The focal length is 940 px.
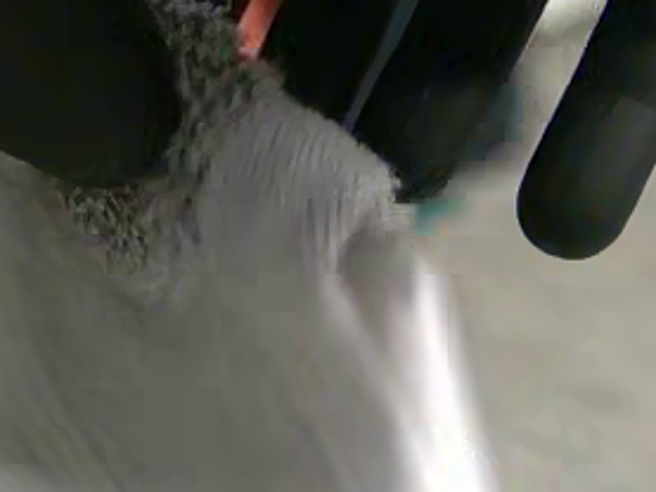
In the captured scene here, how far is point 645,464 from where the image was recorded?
63.9 centimetres

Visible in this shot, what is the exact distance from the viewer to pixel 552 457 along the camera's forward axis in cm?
67.1

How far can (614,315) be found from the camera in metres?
0.705

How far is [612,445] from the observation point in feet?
2.155

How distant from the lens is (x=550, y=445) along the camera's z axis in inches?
26.65

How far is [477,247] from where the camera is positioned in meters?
0.796

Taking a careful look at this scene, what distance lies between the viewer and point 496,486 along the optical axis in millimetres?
674
